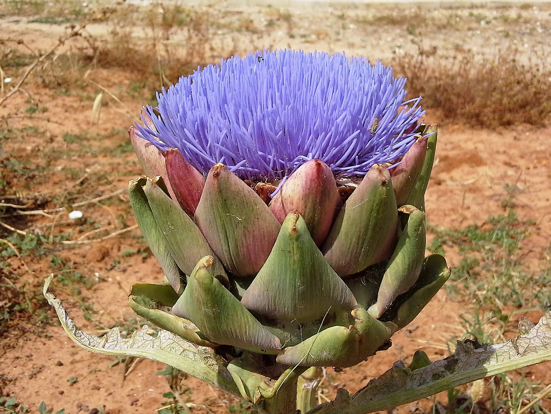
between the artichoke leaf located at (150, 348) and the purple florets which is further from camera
The artichoke leaf
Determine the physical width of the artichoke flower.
Around 10.9 centimeters
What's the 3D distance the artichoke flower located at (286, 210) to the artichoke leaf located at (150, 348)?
Around 9.4 centimeters
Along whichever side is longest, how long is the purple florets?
Around 10.3 centimeters
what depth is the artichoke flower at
Around 24.0 centimeters
